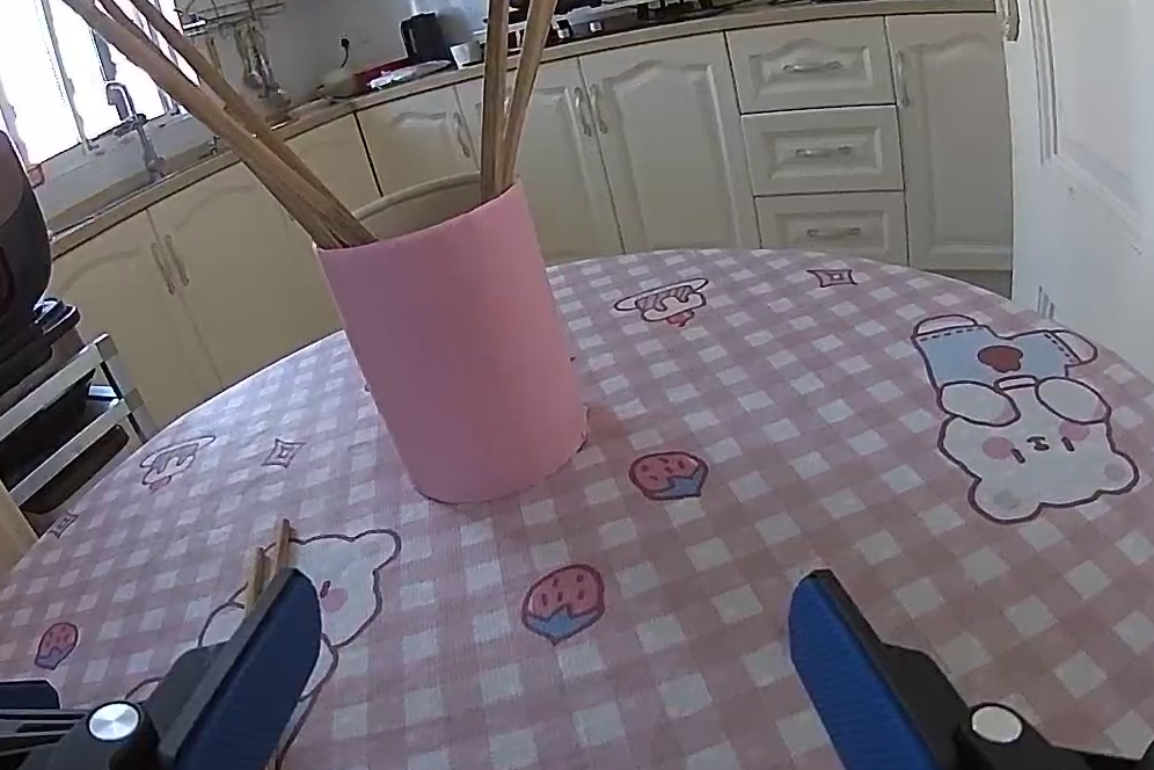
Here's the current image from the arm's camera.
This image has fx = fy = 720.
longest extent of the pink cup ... 13.2 cm.
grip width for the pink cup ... 7.5 cm.
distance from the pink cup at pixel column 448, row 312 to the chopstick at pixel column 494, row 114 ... 6.9 cm.
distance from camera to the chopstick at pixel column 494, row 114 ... 22.8 cm.
